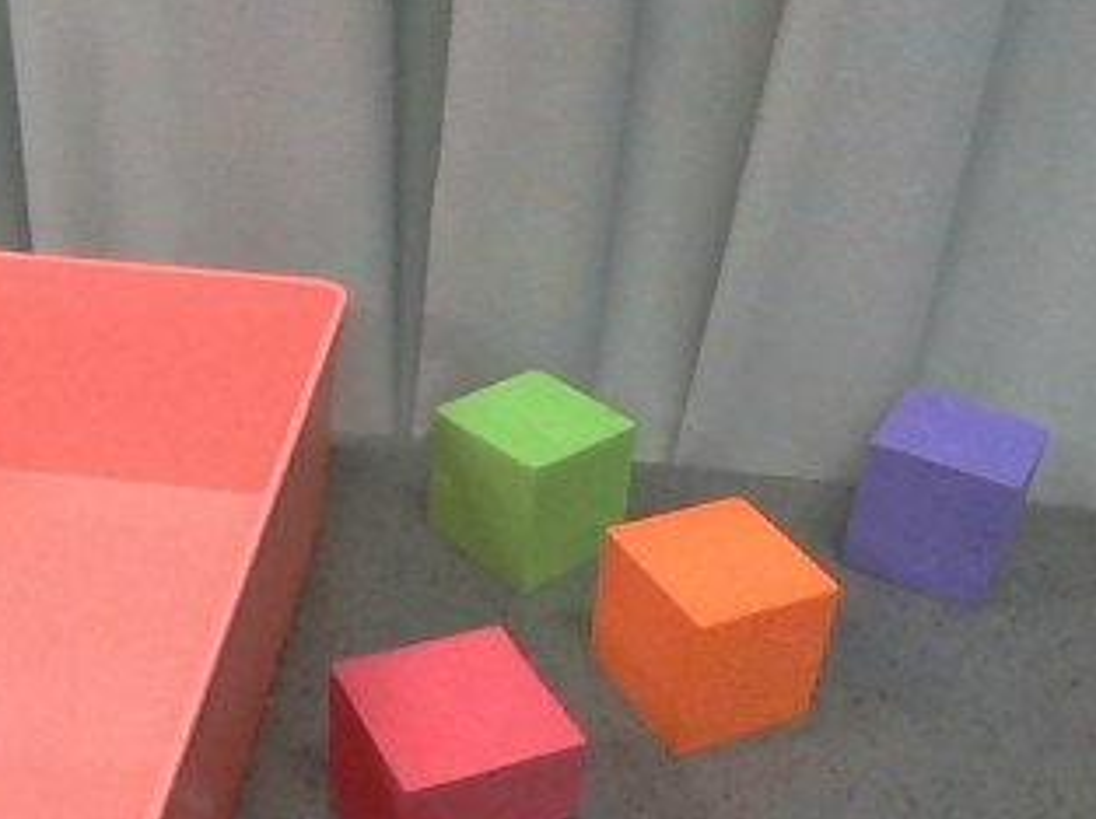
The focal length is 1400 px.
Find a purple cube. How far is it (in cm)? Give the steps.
Pixel: (950, 474)
Opposite edges: (912, 584), (971, 405)
Apparent span = √((971 − 912)² + (584 − 405)²) = 188 px
True span ≈ 7.9 cm
Depth = focal length × true span / apparent span = 1400 × 7.9 / 188 = 58.8 cm
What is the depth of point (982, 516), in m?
0.56
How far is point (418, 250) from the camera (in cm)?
63.2
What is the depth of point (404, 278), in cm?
64.0
